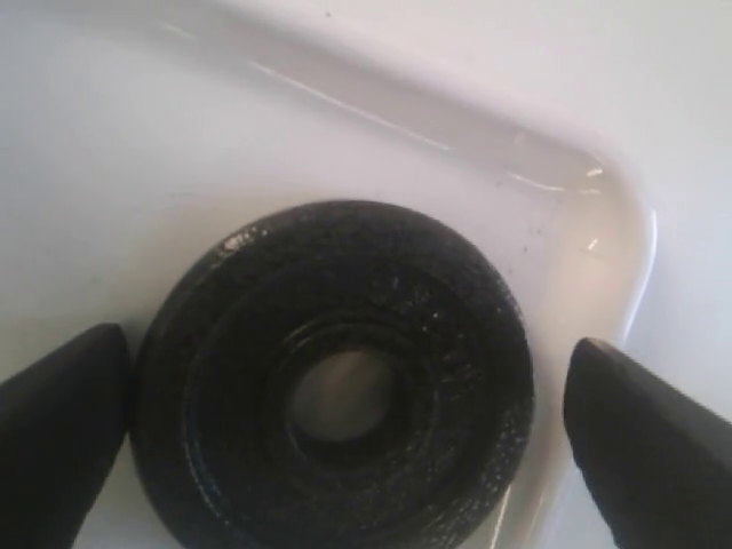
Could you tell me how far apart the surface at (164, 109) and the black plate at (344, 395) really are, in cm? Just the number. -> 7.6
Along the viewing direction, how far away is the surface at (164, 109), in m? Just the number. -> 0.123
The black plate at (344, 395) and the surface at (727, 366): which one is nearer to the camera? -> black plate at (344, 395)
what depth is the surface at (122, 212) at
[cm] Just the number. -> 12.4
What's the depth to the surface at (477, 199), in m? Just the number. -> 0.141
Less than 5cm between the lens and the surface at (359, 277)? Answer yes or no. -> no
